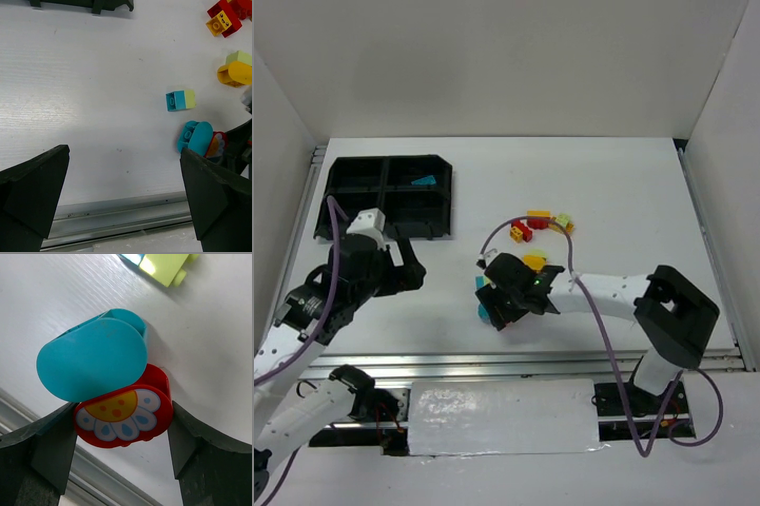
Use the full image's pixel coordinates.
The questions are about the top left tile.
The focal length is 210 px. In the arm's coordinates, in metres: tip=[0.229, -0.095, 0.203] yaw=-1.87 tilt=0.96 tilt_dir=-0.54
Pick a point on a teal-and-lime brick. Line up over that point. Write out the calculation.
Teal-and-lime brick: at (180, 99)
Going straight down, the gripper lands at: (90, 142)
Offset right in the image ≈ 0.144 m
Offset up in the image ≈ 0.072 m
Image right, in the arm's axes = (cos(yaw), sin(yaw)) = (cos(-1.87), sin(-1.87)) = (-0.295, -0.956)
Image up, in the arm's axes = (-sin(yaw), cos(yaw)) = (0.956, -0.295)
Move = offset right × image right + offset up × image up = 0.144 × (-0.295, -0.956) + 0.072 × (0.956, -0.295) = (0.026, -0.159) m
New position = tip + move = (0.229, -0.095) + (0.026, -0.159) = (0.255, -0.254) m
Length of the move = √(0.026² + (-0.159)²) = 0.161 m
Lined up before the move (within 0.02 m)? 0.161 ≥ 0.02, so no
